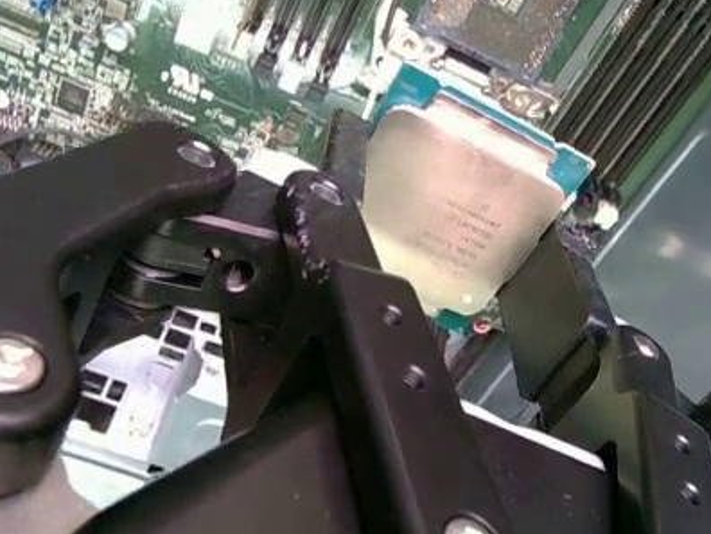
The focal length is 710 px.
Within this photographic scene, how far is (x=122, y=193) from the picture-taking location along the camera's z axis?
0.09 meters

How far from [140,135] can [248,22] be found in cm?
16.6

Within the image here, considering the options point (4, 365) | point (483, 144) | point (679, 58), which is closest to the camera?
point (4, 365)

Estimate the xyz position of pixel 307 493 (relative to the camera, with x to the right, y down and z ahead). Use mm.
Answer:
(-4, 21, 68)

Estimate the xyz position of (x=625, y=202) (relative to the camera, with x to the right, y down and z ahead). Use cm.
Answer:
(11.3, -2.7, 29.0)

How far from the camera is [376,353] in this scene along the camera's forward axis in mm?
78

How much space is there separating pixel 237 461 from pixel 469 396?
0.31 m

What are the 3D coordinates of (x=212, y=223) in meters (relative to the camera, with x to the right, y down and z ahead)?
(-0.020, -0.006, 0.101)

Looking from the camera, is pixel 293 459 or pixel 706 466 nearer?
pixel 293 459

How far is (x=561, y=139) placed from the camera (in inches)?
10.80

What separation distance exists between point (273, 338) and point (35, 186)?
0.121 feet

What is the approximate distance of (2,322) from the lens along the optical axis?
6.5 centimetres

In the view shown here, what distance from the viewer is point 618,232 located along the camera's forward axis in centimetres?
29.4

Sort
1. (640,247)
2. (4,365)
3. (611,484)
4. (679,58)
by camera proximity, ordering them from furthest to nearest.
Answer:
(640,247) > (679,58) > (611,484) > (4,365)

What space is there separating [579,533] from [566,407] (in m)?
0.04

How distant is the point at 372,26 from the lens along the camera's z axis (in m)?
0.26

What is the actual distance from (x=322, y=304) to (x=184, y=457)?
8.42 inches

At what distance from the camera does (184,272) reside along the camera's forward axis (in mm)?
104

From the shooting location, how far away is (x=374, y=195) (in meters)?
0.14

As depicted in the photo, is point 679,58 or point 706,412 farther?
point 679,58

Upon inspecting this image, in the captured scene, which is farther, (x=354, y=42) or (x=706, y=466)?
(x=354, y=42)

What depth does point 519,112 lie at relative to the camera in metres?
0.27

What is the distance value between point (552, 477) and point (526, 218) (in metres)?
0.07
